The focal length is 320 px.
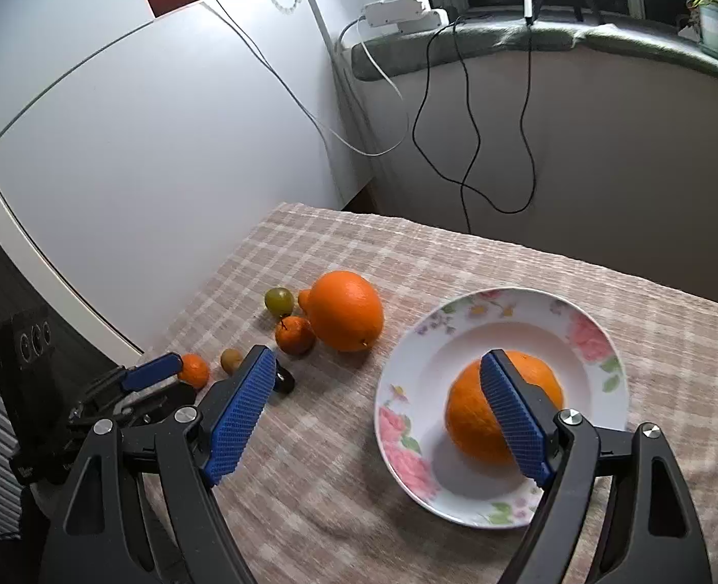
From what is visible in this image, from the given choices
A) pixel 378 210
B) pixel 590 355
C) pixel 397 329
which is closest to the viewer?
pixel 590 355

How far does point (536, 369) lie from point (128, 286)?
49.8cm

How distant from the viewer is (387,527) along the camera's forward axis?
0.177 meters

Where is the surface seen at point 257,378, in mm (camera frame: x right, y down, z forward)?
(-34, 30, 100)

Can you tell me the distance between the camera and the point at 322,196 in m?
0.635

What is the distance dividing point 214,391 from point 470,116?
21.19 inches

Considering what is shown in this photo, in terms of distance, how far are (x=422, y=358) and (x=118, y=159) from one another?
0.446 m

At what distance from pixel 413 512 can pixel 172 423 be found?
0.603 ft

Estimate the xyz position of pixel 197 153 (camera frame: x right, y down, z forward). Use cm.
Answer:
(-25.0, -20.6, 40.3)

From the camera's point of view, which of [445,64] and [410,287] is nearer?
[410,287]

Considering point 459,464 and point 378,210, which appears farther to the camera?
point 378,210

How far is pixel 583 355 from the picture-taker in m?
0.186

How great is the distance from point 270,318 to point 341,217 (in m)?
0.173

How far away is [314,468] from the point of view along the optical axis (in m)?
0.224

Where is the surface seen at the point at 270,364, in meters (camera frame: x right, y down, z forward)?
(-0.033, 0.027, 0.113)

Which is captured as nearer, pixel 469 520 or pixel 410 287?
pixel 469 520

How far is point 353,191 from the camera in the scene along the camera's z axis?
70.4cm

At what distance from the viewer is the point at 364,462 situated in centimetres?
21.8

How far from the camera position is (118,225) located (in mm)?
340

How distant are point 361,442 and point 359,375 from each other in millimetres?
62

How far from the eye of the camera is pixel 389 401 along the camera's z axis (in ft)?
0.707

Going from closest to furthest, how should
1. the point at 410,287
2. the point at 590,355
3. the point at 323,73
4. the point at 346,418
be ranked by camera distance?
1. the point at 590,355
2. the point at 346,418
3. the point at 410,287
4. the point at 323,73

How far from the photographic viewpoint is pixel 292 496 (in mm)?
211
